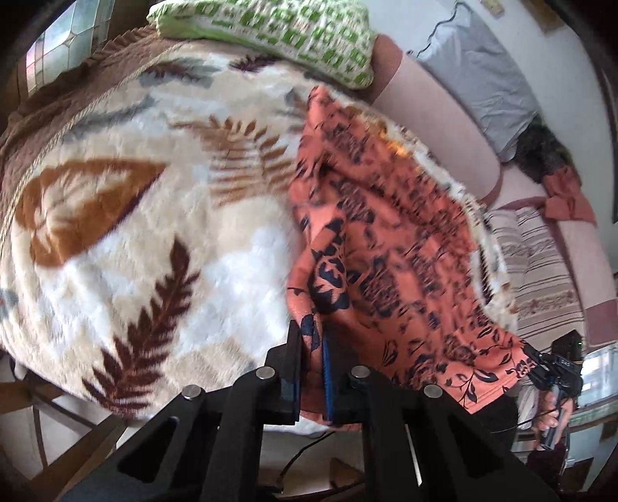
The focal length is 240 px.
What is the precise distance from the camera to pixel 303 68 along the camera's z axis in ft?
1.278

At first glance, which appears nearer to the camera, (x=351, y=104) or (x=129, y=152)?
(x=129, y=152)

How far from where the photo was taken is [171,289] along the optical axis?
158 mm

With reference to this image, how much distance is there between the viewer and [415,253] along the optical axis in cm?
30.3

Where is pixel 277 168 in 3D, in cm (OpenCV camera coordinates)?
(-3.4, -11.0, 25.1)

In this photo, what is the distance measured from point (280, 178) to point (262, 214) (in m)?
0.070

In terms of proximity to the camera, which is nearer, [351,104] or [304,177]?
[304,177]

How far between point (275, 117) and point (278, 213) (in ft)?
0.638

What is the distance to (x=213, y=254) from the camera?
18.2 centimetres

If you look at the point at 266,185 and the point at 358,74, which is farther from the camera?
the point at 358,74

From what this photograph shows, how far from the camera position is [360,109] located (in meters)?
0.469

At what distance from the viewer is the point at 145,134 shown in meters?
0.180

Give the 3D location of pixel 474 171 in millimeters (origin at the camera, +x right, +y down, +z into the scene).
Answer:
(642, -363, 696)

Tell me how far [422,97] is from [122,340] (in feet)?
2.773

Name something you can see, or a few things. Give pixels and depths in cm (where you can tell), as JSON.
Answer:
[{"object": "orange garment", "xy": [390, 247], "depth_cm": 27.5}, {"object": "pillow", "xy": [270, 34]}]

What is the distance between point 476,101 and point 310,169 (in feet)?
2.791

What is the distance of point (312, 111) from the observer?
1.007 feet

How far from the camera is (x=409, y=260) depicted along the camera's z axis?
285mm
